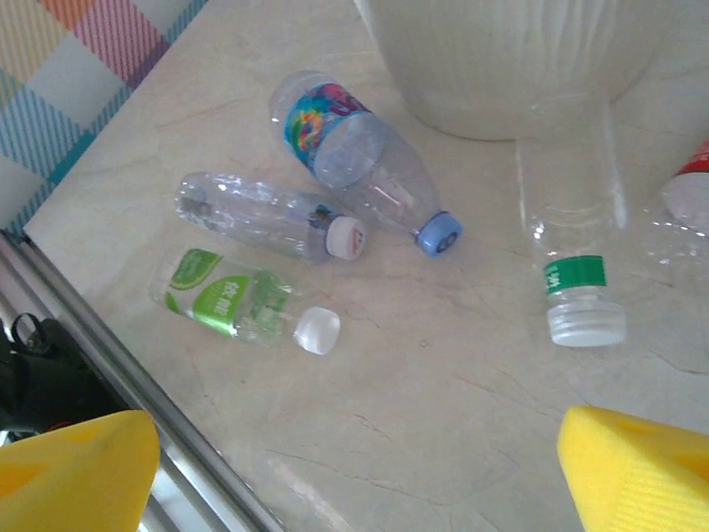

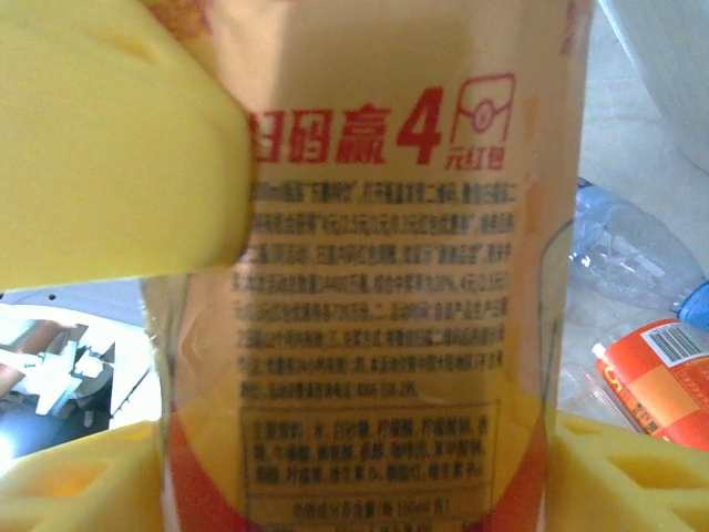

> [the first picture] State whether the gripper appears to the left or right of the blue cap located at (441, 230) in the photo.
left
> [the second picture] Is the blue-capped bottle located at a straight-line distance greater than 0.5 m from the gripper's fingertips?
nope
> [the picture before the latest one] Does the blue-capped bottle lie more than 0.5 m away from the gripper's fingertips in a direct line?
nope
